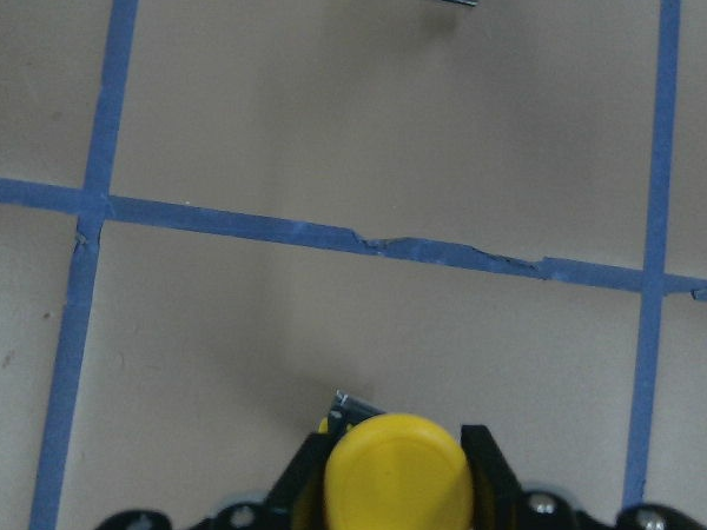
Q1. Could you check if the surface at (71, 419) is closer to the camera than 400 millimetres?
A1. yes

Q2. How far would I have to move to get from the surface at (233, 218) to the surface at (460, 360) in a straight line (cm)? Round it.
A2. 11 centimetres

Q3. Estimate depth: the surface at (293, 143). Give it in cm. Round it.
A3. 22 centimetres

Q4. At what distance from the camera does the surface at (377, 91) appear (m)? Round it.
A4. 0.23 metres

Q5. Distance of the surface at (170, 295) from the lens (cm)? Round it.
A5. 22 centimetres

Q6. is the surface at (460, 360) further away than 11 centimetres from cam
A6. yes

